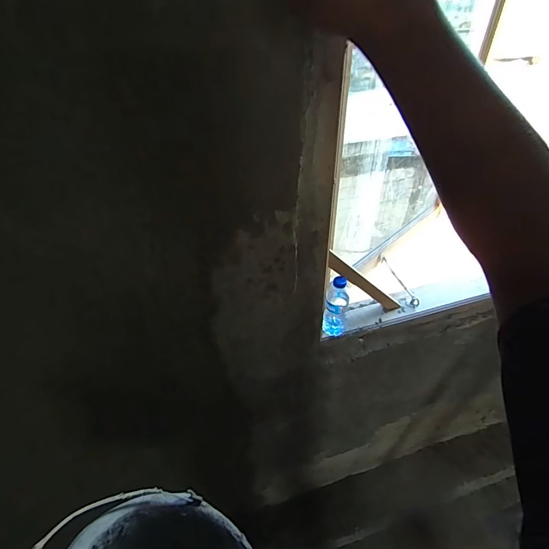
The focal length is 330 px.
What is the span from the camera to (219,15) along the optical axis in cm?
37.1

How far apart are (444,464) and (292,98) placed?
1.640m

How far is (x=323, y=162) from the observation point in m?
0.533

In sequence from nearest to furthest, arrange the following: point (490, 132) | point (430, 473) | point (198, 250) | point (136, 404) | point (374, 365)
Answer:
point (490, 132), point (198, 250), point (136, 404), point (374, 365), point (430, 473)

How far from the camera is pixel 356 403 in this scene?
39.80 inches

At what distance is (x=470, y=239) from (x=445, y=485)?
1.553 meters

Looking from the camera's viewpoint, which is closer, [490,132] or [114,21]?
[490,132]

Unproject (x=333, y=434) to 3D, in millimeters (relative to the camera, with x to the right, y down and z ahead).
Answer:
(198, 543, 1122)

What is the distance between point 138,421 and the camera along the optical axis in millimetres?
842

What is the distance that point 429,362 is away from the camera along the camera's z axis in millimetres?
1025

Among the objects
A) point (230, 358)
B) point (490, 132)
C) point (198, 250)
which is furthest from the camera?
point (230, 358)

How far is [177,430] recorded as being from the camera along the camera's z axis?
88.9 centimetres

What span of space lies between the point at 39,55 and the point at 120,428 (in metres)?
0.779

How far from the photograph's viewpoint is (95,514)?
1.565 feet

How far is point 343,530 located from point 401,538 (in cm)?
24.8

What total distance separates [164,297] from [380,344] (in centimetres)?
58.5

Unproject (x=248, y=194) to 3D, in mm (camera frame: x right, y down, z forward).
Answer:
(-41, -125, 516)

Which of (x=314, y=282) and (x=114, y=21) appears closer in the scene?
(x=114, y=21)

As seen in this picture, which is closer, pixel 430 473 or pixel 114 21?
pixel 114 21

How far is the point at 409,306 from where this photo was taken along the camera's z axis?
90.7 centimetres

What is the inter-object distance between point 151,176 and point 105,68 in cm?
13.1

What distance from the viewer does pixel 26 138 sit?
0.391 metres

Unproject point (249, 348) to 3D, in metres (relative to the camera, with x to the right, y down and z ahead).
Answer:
(-0.054, 0.164, 0.735)
